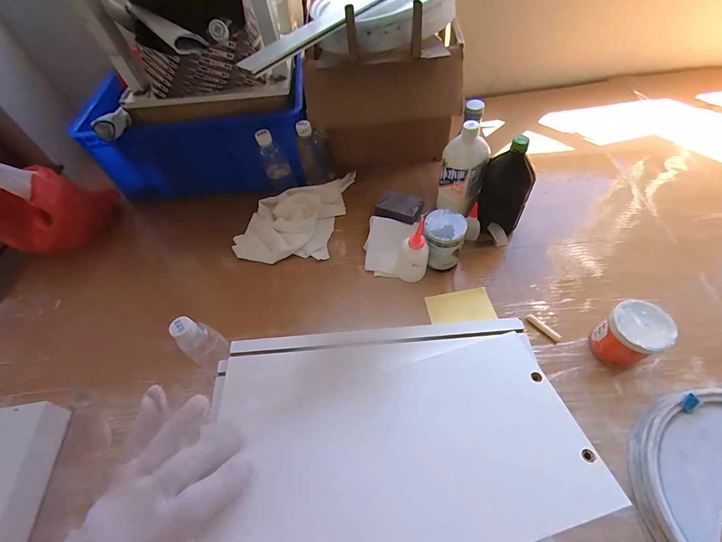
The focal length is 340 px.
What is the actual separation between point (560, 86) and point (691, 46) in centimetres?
37.2

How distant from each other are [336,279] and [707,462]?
66.7cm

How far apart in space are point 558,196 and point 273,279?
0.70 metres

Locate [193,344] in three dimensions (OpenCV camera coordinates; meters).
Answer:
(-0.255, 0.112, 0.522)

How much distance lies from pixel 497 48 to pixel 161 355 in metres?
1.26

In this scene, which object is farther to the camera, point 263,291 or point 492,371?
point 263,291

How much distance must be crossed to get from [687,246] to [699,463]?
460 millimetres

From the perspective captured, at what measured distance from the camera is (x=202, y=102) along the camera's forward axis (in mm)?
743

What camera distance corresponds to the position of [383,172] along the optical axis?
3.019 ft

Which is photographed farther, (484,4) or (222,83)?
(484,4)

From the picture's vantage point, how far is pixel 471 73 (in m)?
1.10

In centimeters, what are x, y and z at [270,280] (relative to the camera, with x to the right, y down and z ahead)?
(-20.6, 2.1, 78.1)

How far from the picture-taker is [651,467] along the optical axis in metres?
0.49

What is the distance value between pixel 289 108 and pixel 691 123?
1110 millimetres

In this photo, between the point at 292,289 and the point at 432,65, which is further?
the point at 292,289

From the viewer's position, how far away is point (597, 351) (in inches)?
23.46

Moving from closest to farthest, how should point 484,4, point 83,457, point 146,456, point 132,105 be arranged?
point 146,456 < point 83,457 < point 132,105 < point 484,4

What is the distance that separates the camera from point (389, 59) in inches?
26.03

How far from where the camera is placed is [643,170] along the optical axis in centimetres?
86.6

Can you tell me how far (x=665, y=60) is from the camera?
1.11m

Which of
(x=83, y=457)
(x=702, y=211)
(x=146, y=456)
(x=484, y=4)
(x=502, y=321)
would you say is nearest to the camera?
(x=146, y=456)

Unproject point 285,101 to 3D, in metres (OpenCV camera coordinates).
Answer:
(-0.163, -0.369, 0.743)

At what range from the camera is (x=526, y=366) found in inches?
11.85
